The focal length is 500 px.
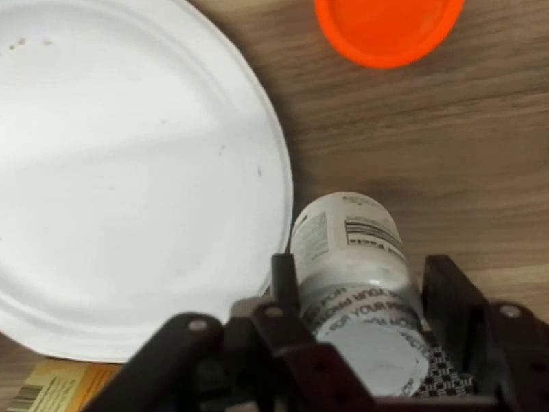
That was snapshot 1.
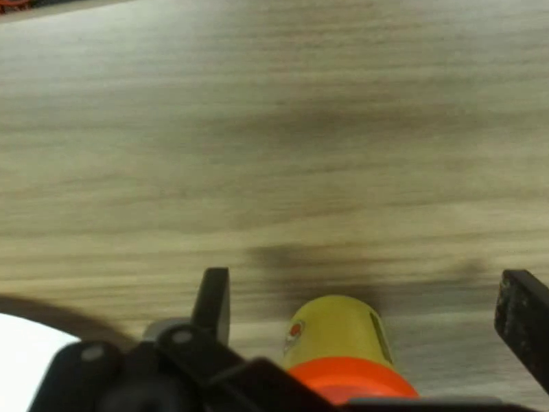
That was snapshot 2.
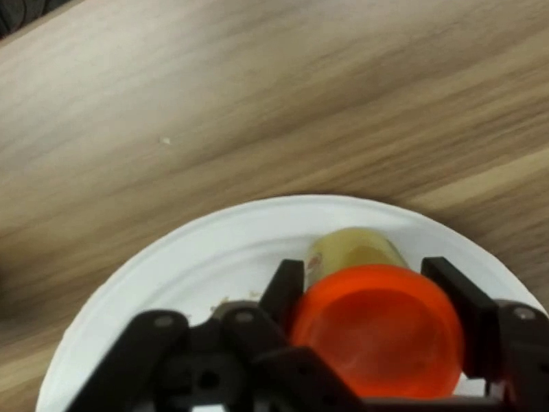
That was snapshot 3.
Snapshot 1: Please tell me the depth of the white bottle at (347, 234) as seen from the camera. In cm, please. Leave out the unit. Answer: 17.5
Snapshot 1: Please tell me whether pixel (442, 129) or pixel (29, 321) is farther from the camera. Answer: pixel (29, 321)
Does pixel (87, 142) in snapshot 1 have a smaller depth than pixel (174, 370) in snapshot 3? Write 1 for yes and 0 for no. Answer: 0
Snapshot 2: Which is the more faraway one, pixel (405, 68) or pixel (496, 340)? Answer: pixel (496, 340)
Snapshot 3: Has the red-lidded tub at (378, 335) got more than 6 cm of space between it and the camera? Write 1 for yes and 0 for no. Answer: 1
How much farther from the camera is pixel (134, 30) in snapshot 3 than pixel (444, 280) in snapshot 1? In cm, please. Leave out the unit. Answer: 3.8
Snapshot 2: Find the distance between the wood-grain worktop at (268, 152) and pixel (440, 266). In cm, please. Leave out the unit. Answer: 7.5
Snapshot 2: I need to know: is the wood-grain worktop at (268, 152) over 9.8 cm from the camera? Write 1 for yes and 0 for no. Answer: 1
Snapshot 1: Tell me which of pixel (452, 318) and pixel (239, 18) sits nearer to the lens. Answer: pixel (452, 318)
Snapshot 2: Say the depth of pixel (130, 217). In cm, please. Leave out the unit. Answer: 18.7
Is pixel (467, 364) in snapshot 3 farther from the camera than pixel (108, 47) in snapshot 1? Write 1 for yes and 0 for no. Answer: 0
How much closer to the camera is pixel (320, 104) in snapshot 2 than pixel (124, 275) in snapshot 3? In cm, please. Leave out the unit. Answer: 3.7
